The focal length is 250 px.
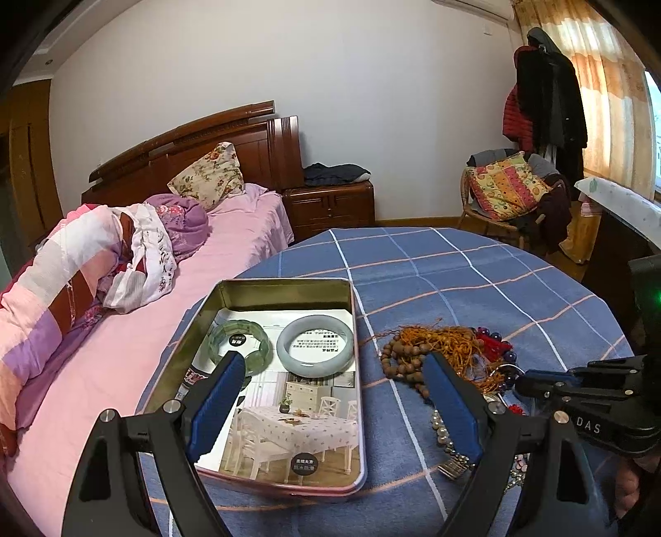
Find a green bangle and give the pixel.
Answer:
(240, 347)

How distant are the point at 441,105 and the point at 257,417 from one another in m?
2.09

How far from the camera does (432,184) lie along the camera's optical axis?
1.78 metres

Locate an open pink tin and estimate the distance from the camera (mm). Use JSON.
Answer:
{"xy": [285, 289], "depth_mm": 268}

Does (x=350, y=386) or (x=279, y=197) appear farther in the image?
(x=279, y=197)

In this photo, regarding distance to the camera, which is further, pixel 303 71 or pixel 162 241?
pixel 303 71

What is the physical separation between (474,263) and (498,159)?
130.1 cm

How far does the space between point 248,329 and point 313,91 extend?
1751mm

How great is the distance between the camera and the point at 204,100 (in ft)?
4.18

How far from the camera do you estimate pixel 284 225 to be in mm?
1302

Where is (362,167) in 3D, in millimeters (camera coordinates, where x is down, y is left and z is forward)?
(-843, -217, 1690)

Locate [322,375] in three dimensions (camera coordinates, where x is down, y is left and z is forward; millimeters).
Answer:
(76, 9, 206)

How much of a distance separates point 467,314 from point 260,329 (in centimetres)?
22.1

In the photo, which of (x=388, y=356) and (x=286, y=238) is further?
(x=286, y=238)

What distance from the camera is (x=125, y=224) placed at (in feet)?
2.11

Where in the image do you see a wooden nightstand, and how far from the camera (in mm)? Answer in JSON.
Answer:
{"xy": [331, 203], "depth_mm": 1437}

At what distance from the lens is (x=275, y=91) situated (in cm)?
132.8

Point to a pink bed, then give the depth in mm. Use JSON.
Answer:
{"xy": [124, 331], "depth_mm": 491}

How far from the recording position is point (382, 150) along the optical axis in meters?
1.62

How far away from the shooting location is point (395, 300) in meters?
0.28

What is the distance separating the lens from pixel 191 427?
0.06 metres

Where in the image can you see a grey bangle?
(316, 345)
